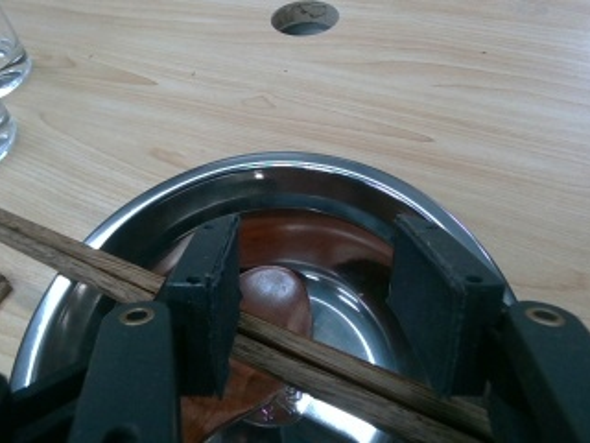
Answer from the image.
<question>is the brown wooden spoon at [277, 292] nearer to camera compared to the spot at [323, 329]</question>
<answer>Yep.</answer>
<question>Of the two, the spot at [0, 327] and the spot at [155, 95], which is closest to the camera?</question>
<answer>The spot at [0, 327].</answer>
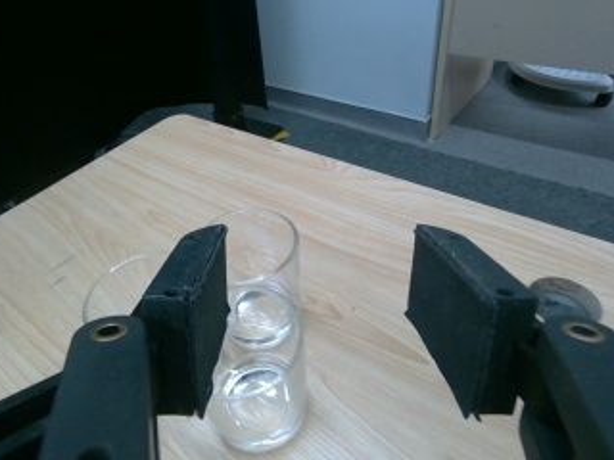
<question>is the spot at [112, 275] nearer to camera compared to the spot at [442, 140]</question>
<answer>Yep.</answer>
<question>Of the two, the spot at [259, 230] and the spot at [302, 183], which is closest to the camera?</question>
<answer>The spot at [259, 230].</answer>
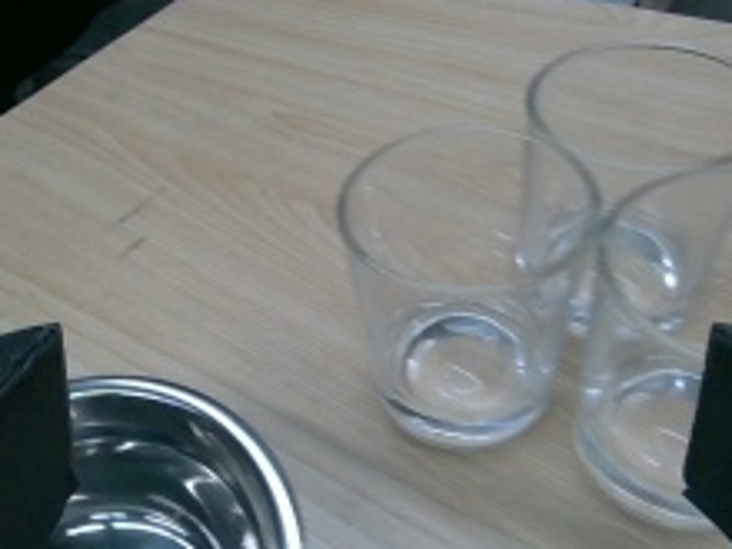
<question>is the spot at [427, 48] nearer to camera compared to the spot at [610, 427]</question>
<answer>Nope.</answer>
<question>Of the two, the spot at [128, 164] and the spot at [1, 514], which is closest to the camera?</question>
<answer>The spot at [1, 514].</answer>
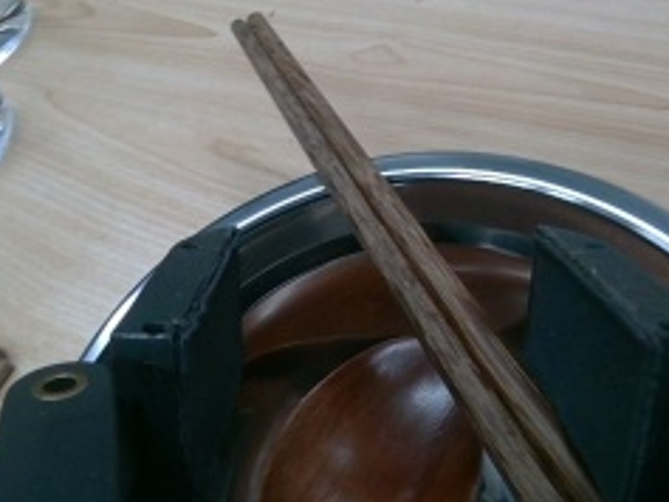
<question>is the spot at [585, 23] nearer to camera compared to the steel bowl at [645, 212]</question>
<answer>Nope.</answer>
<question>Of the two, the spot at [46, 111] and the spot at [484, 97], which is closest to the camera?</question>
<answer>The spot at [484, 97].</answer>
